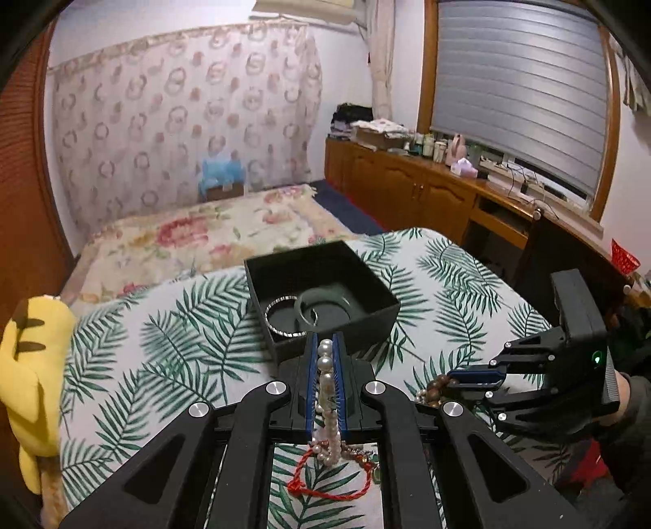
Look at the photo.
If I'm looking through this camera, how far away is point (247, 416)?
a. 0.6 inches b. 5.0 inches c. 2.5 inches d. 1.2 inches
c
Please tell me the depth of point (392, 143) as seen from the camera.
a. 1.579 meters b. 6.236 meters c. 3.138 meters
a
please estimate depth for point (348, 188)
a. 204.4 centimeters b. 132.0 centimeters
a
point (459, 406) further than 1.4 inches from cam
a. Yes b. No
a
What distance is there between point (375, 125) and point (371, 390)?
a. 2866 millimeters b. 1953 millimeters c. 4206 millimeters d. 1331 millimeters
b
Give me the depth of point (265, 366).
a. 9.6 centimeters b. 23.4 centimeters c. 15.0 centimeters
b
